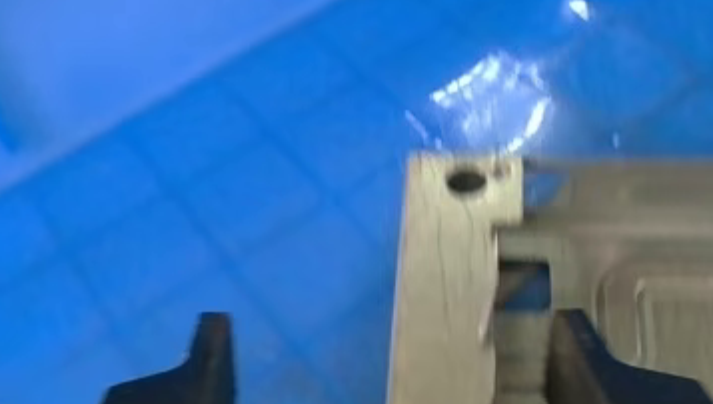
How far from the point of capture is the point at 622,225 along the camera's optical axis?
0.242 m

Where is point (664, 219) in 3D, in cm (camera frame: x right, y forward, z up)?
(8.4, 24.2, -0.5)

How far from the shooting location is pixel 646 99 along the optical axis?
30.1cm

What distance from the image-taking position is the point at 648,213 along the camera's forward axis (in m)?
0.242

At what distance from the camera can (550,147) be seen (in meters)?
0.293

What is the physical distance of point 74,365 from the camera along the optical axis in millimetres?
262

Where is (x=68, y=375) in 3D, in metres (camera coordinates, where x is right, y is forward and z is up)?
(-0.088, 0.260, -0.053)

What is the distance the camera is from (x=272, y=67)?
346 millimetres

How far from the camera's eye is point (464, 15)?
1.141 ft

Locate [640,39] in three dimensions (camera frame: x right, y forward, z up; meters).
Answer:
(0.101, 0.323, 0.057)

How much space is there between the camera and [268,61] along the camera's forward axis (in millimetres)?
349

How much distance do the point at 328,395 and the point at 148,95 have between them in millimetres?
156

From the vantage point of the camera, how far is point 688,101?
29.7 cm
